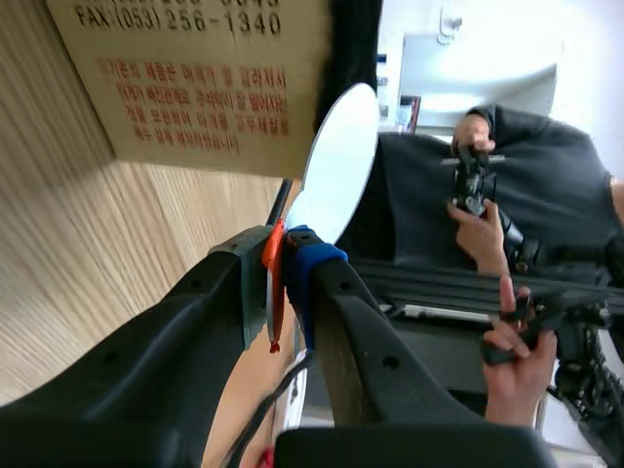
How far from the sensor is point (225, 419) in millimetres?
358

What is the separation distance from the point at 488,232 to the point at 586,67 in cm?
207.0

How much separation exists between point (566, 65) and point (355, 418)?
8.847ft

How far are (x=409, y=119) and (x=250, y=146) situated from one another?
2585 mm

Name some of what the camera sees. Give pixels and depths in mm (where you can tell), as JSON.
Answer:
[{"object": "white disc", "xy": [341, 161]}, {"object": "cardboard box", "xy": [196, 79], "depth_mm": 139}]

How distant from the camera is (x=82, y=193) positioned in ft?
0.52

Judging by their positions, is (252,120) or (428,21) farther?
(428,21)

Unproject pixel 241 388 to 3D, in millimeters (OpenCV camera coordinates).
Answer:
(-80, 163, 395)

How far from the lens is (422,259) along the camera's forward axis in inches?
31.18

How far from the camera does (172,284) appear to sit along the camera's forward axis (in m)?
0.24

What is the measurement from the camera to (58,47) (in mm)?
140

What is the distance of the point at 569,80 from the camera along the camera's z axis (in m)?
2.15

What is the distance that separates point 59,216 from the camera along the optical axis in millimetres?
150

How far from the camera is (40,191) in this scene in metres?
0.14

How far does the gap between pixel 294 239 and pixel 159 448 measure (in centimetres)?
7.0

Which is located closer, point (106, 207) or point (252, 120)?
point (252, 120)

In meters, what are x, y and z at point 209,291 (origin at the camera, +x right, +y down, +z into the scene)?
(-0.023, 0.013, 0.081)
